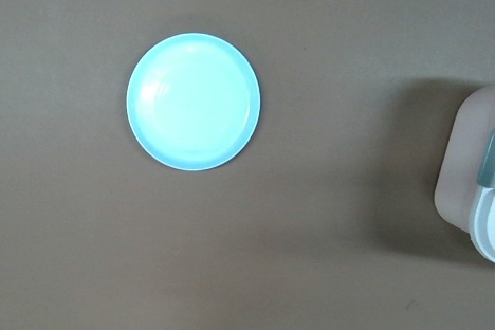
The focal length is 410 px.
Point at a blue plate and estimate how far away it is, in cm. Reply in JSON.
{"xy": [193, 102], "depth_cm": 57.7}
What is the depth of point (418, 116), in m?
0.576
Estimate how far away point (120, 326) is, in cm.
66.5
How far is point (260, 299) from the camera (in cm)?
64.6
